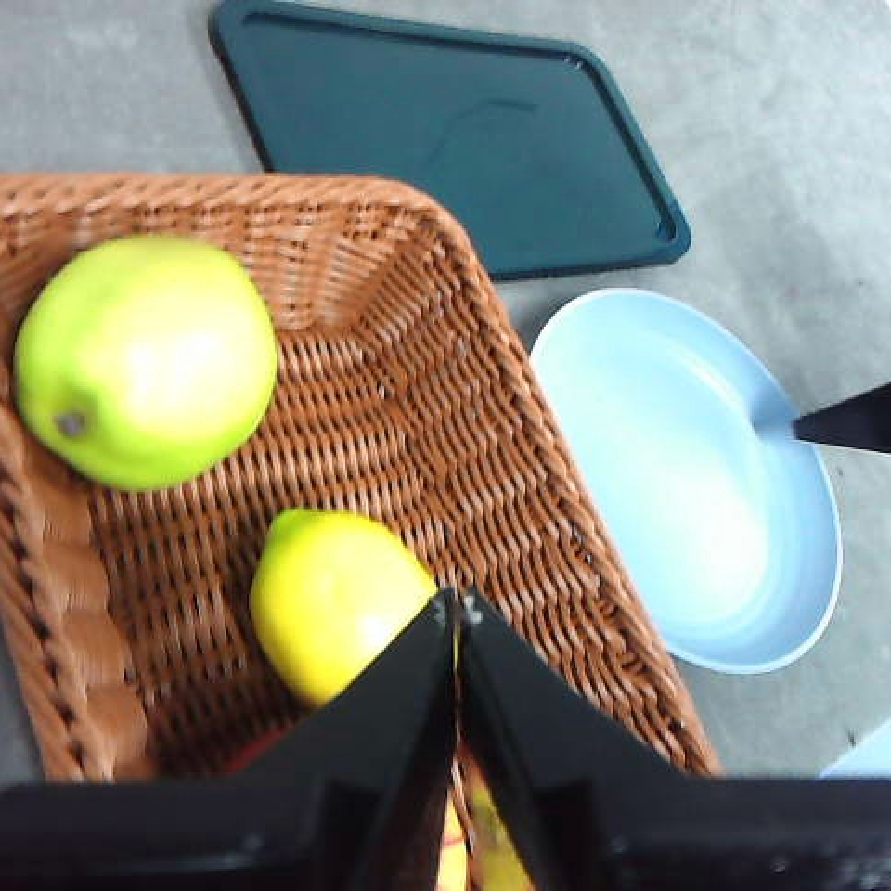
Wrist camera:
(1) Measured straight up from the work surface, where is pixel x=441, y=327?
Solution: Measured up from the work surface, pixel x=441, y=327 is at 4.3 centimeters.
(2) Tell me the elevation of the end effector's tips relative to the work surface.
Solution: To bring its tips level with the work surface, the hand must descend 17.9 centimeters.
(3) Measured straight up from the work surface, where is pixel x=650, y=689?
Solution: Relative to the work surface, the height of pixel x=650, y=689 is 5.8 centimeters.
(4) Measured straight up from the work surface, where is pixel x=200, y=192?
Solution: Pixel x=200, y=192 is 6.4 centimeters above the work surface.
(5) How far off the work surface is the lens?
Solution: The lens's height over the work surface is 29.2 centimeters.
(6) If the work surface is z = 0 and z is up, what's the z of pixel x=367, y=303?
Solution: Pixel x=367, y=303 is 2.1 centimeters above the work surface.
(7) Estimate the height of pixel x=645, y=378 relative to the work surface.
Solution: Pixel x=645, y=378 is 0.0 centimeters above the work surface.
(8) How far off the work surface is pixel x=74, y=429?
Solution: Measured up from the work surface, pixel x=74, y=429 is at 6.3 centimeters.
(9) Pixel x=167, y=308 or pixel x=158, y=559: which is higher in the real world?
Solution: The one that's higher is pixel x=167, y=308.
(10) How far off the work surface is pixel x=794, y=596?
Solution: Pixel x=794, y=596 is 0.0 centimeters above the work surface.
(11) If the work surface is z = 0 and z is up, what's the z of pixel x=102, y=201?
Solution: Measured up from the work surface, pixel x=102, y=201 is at 6.3 centimeters.
